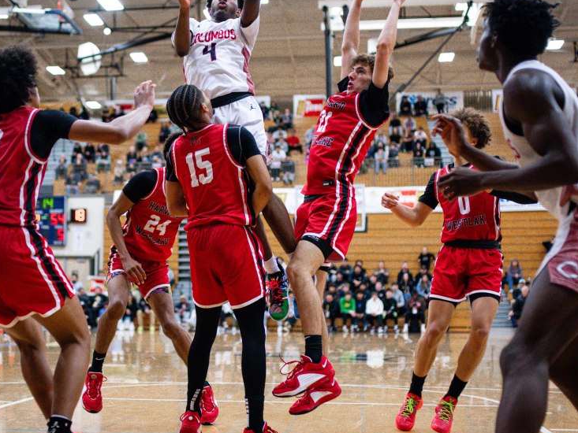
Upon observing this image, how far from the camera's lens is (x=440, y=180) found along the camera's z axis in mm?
2963

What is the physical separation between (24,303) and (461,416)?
3.57m

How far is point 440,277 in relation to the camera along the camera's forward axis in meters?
5.56

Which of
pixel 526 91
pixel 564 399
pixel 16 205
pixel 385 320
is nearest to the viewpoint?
pixel 526 91

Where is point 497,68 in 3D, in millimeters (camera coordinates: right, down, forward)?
(850, -606, 3245)

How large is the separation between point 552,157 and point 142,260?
13.5ft

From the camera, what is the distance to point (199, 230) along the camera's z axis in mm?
4423

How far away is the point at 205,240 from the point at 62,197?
72.3 ft

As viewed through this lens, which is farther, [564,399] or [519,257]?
[519,257]

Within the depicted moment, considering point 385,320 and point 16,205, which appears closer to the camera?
point 16,205

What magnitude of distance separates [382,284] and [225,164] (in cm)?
1766

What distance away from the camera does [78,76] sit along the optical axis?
100.0 feet

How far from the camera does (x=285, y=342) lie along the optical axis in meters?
16.1

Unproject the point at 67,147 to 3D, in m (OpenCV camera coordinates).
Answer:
(-8.92, -2.77, 31.05)

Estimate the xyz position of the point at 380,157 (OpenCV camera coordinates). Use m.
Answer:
(2.94, -1.93, 25.47)

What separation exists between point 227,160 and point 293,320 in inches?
684

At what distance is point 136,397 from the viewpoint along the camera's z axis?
22.1 feet

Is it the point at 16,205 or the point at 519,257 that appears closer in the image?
the point at 16,205

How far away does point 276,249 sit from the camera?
2480 centimetres

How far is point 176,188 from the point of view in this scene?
15.5ft

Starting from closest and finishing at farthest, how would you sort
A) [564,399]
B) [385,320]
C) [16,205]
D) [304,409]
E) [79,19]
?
[16,205] → [304,409] → [564,399] → [385,320] → [79,19]

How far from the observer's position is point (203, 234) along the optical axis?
439 centimetres

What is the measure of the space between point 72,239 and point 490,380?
18803 mm
